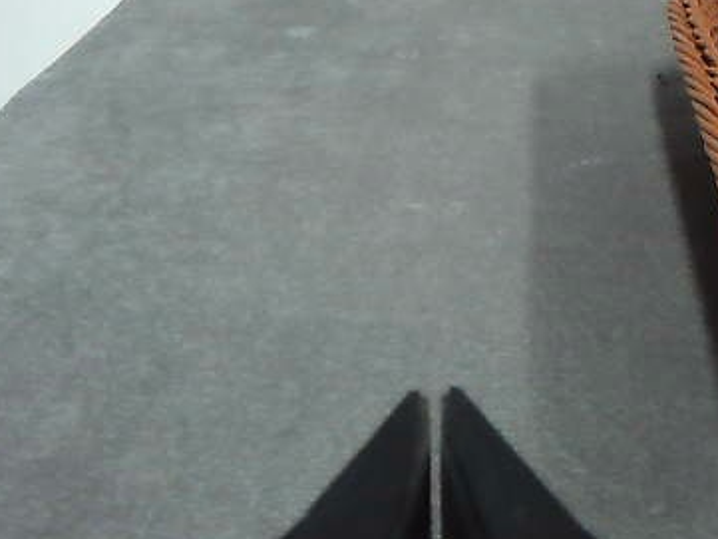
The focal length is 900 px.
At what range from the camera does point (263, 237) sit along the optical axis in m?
0.366

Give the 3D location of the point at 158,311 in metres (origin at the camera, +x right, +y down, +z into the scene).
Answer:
(-0.071, 0.015, 0.334)

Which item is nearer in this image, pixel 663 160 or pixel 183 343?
pixel 183 343

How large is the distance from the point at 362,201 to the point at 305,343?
3.50 inches

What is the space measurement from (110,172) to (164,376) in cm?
14.6

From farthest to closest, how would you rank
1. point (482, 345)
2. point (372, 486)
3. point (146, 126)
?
point (146, 126) > point (482, 345) > point (372, 486)

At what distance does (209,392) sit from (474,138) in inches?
7.30

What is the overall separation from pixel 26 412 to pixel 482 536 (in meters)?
0.242

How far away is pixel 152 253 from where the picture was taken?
1.191ft

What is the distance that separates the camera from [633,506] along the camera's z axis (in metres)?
0.248

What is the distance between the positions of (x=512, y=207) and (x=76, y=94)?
253mm

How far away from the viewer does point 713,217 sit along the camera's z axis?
1.148ft

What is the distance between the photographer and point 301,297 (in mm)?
333

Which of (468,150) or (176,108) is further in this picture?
(176,108)

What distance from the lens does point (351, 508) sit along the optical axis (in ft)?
0.304

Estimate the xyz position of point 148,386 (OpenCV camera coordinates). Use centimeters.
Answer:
(-6.8, 3.7, 30.3)

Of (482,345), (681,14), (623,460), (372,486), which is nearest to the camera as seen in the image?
(372,486)

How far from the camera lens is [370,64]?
492mm

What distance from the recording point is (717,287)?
1.038ft

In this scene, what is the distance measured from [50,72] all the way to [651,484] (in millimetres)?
400

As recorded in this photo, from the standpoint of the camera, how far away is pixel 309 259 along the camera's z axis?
0.352 m

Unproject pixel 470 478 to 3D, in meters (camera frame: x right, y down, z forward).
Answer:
(0.012, 0.022, 0.097)

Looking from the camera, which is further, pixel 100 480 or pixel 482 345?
pixel 482 345
